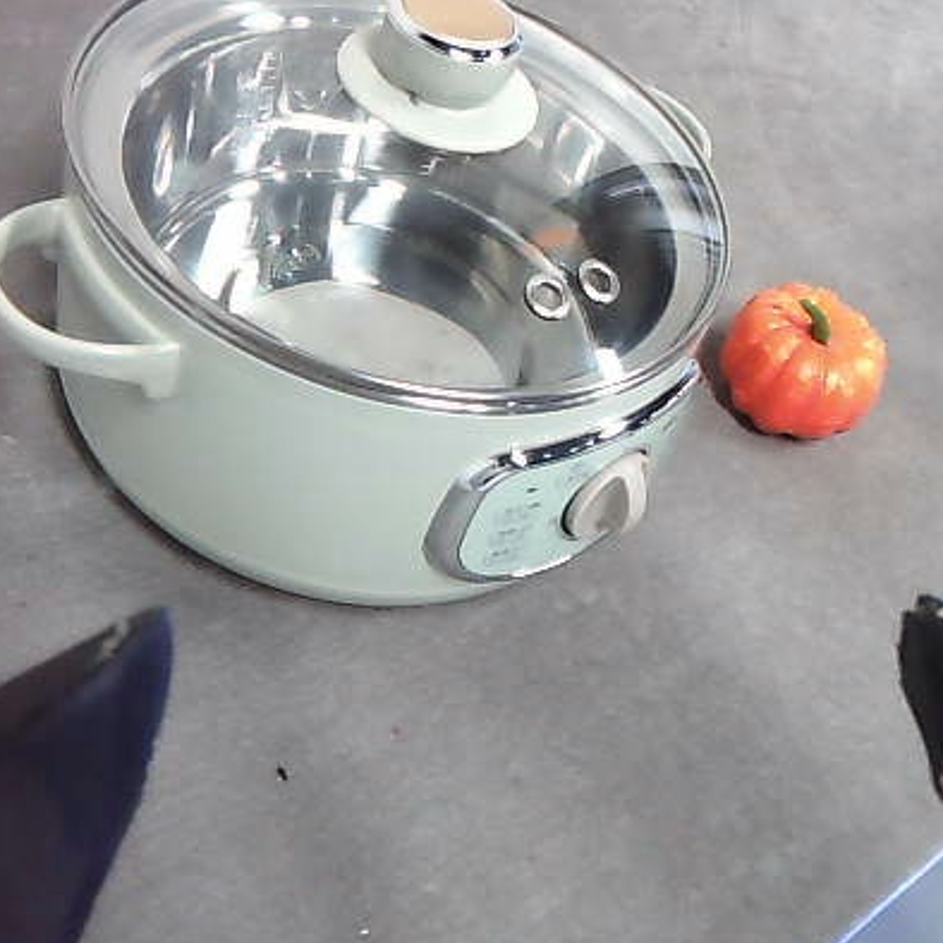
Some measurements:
Of the pot at <388, 250> and the pumpkin at <802, 357>, the smaller one in real life is the pumpkin.
To place the pumpkin at <802, 357> at the pot at <388, 250>, the robot would have to move it horizontally to the left in the image.
In the photo, the pumpkin at <802, 357> appears, relative to the lid at <484, 247>, more to the right.
